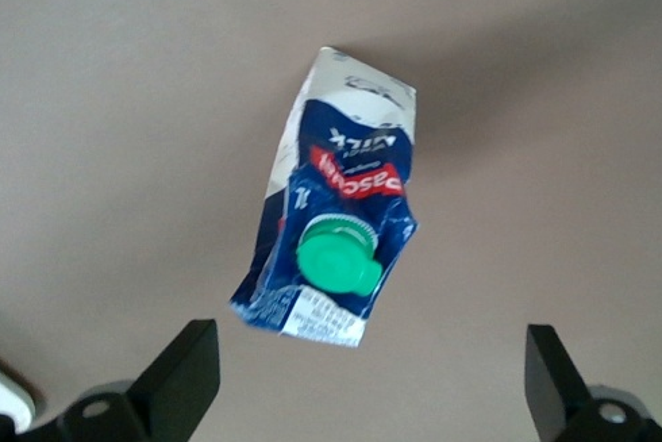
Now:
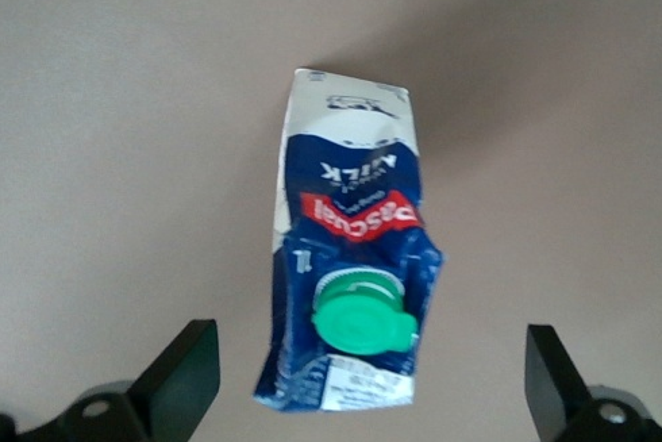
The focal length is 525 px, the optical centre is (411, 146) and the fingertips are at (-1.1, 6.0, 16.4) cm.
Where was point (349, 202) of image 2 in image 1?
[348, 165]
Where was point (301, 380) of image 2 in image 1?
[272, 301]
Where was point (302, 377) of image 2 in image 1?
[273, 299]
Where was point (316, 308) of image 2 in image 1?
[302, 241]
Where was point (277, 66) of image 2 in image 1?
[307, 40]
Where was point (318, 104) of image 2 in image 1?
[337, 80]
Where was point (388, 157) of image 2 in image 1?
[388, 137]
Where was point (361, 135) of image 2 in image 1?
[369, 114]
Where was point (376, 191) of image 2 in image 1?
[373, 160]
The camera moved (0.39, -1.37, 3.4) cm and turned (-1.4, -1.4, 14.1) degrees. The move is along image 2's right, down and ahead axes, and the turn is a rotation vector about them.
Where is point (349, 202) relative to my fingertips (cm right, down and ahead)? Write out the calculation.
Same point in image 1: (348, 165)
Lens distortion: small
Without the rotation = (348, 165) rotated by (1.4, 1.4, -14.1) degrees = (366, 165)
Parallax in y = 165 - 202 = -37 px
Pixels from centre = 165 - 146 = 19 px
Depth = (focal length * move down - pixels from centre * move ahead) / parallax = (525 * (-1.37) - 19 * 3.4) / (-37) = (-719.25 - 64.6) / (-37) = -783.85 / (-37) = 21.2 cm
Right of the camera = (x - centre x) * depth / focal length = (349 - 411) * 21.2 / 525 = -2.5 cm
Down from the camera = (y - centre y) * depth / focal length = (202 - 146) * 21.2 / 525 = 2.3 cm
From the fingertips = (right, down, depth) - fingertips = (-2.5, 2.3, 21.2) - (-1.1, 6.0, 16.4) = (-1.4, -3.7, 4.8) cm
Between the fingers? no
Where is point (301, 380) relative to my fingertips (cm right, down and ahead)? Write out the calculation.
Same point in image 1: (272, 301)
Lens distortion: small
Without the rotation = (272, 301) rotated by (1.4, 1.4, -14.1) degrees = (326, 314)
Parallax in y = 314 - 380 = -66 px
Pixels from centre = 314 - 146 = 168 px
Depth = (focal length * move down - pixels from centre * move ahead) / parallax = (525 * (-1.37) - 168 * 3.4) / (-66) = (-719.25 - 571.2) / (-66) = -1290.45 / (-66) = 19.6 cm
Right of the camera = (x - centre x) * depth / focal length = (301 - 411) * 19.6 / 525 = -4.1 cm
Down from the camera = (y - centre y) * depth / focal length = (380 - 146) * 19.6 / 525 = 8.7 cm
From the fingertips = (right, down, depth) - fingertips = (-4.1, 8.7, 19.6) - (-1.1, 6.0, 16.4) = (-3.0, 2.7, 3.2) cm
Between the fingers? no
